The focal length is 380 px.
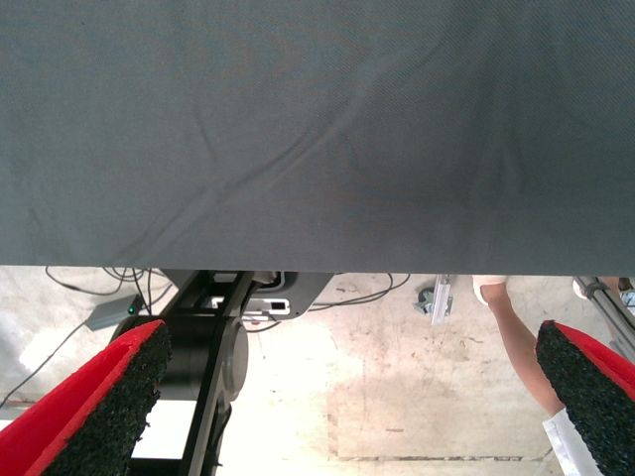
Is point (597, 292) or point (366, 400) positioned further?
point (366, 400)

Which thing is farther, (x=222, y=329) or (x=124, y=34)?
(x=222, y=329)

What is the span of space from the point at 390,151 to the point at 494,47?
0.068 m

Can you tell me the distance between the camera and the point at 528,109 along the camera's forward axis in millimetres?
194

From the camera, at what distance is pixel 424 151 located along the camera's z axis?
0.208 metres

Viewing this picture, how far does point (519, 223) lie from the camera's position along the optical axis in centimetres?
23.4

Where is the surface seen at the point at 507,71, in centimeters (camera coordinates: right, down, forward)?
(9.1, -8.4, 18.4)

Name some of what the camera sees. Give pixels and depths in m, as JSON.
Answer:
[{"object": "black stand", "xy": [213, 362], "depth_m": 0.506}]

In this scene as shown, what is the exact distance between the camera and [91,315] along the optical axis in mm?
1578

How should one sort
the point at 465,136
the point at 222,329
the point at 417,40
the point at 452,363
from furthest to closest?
the point at 452,363, the point at 222,329, the point at 465,136, the point at 417,40

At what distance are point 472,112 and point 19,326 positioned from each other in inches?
83.87

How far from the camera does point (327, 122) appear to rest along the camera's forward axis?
0.200 metres

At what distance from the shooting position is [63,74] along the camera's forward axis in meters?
0.188

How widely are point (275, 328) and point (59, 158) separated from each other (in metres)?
1.527

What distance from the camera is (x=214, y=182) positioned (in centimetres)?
22.1

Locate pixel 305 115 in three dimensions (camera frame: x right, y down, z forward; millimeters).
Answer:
(-8, -67, 198)

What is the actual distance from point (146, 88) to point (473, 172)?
0.180 metres

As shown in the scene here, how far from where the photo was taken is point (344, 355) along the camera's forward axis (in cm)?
177.9
